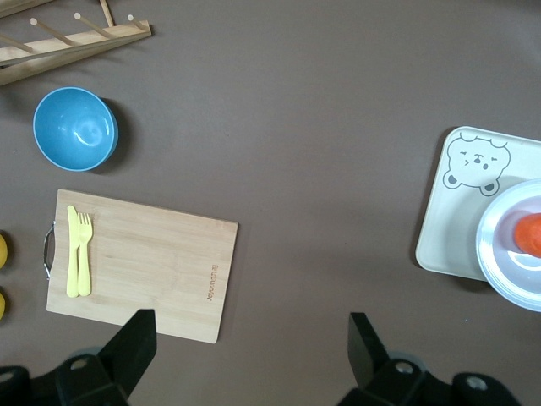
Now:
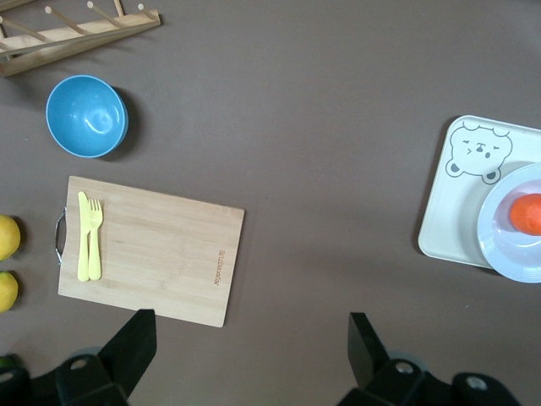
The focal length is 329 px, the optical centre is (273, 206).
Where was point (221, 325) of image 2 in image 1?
[214, 341]
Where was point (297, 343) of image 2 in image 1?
[292, 359]
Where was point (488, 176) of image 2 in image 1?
[486, 188]
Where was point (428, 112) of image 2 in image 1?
[425, 123]
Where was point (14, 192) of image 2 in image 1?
[1, 206]
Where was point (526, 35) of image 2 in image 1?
[522, 46]
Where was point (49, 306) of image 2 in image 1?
[37, 323]
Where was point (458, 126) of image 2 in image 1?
[455, 137]
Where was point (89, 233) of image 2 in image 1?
[78, 247]
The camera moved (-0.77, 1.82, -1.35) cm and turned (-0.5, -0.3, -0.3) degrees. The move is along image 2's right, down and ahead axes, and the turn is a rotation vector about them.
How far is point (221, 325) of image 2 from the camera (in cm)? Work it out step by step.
Same point in image 1: (214, 341)
Lens distortion: small
Corrected for the turn = (214, 341) rotated by (0.5, 0.3, 0.3) degrees = (215, 337)
Shift in y = 337 - 325 = 12 px
Pixels from centre = 337 - 206 = 131 px
Depth = (focal length × move down - pixels from centre × move ahead) / shift = (329 × 1.82 - 131 × (-1.35)) / 12 = (598.78 - (-176.85)) / 12 = 775.63 / 12 = 64.6 cm
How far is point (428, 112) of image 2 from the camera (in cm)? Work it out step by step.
Same point in image 1: (425, 123)
Lens distortion: small
Corrected for the turn = (425, 123) rotated by (0.5, 0.3, 0.3) degrees = (428, 121)
Shift in y = 121 - 112 = 9 px, too small to triangulate
Depth ≈ 58.6 cm
